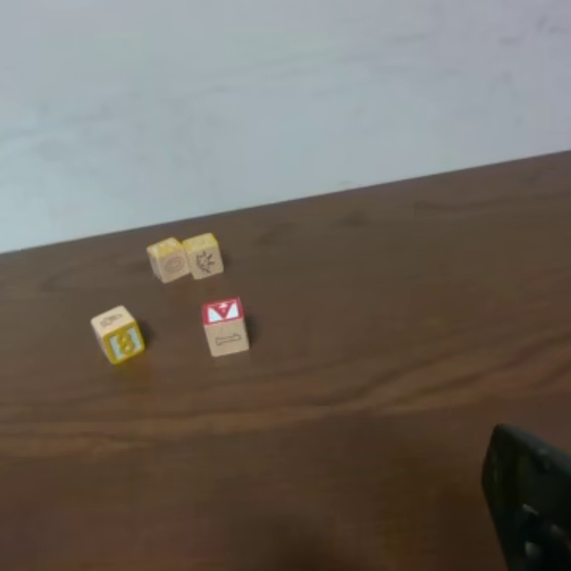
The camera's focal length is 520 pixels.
The blue-and-yellow printed cube at (x=116, y=327) lies to the gripper's left.
Measured along the approach axis, the fingertips are short of the blue-and-yellow printed cube at (x=116, y=327) by 27.2 cm.
Measured along the approach axis, the fingertips are short of the red-faced cube at (x=221, y=311) by 26.5 cm.
